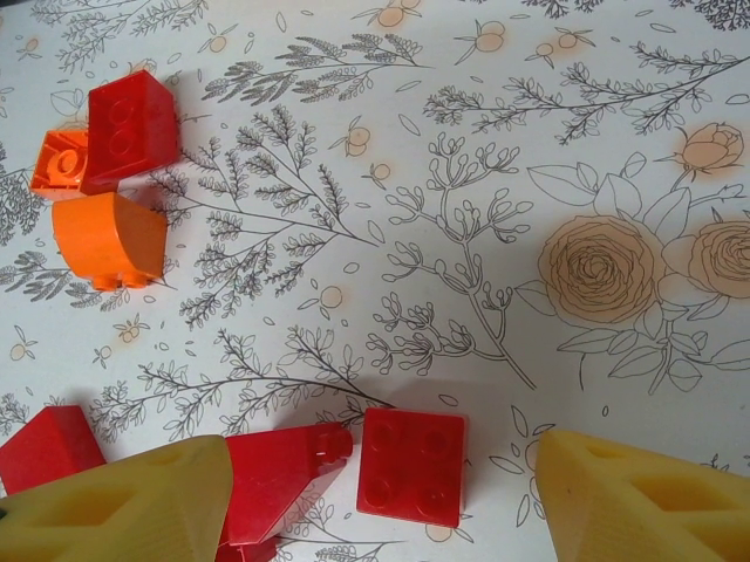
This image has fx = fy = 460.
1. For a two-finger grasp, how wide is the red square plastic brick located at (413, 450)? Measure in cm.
Something like 3.1 cm.
